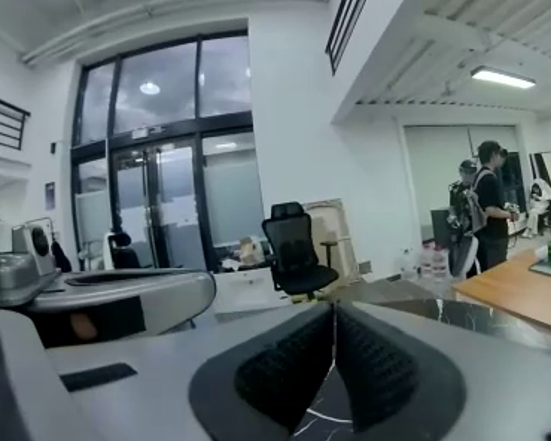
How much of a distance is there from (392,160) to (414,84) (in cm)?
127.8

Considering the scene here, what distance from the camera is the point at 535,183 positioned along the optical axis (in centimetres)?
286.6

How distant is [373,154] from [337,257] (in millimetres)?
1730

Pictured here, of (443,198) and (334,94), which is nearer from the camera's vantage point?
(334,94)

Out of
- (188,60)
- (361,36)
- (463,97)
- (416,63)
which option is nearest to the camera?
(361,36)

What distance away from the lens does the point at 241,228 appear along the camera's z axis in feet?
11.849

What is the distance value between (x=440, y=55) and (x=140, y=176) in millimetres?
4688

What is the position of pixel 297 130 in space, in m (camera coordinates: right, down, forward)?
(0.292, -1.363, 3.241)

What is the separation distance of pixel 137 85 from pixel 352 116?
3.907 meters

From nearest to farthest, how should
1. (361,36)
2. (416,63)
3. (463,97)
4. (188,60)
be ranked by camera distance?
(361,36), (416,63), (463,97), (188,60)

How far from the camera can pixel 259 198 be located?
356.8 centimetres

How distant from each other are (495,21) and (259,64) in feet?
10.778

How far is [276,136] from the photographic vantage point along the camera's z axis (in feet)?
10.692

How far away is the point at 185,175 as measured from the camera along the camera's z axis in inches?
143.11

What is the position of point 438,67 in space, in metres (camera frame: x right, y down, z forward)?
(1.935, -1.879, 1.887)

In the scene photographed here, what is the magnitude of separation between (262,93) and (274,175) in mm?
1320

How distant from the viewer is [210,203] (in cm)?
360.6

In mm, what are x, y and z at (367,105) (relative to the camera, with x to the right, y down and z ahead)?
(1446, -1898, 3159)

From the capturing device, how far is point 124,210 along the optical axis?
373.6 cm

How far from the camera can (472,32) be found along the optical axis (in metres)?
1.111

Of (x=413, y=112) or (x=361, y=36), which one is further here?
(x=413, y=112)

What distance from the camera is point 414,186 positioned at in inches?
133.14

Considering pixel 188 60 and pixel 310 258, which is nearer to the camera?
pixel 310 258
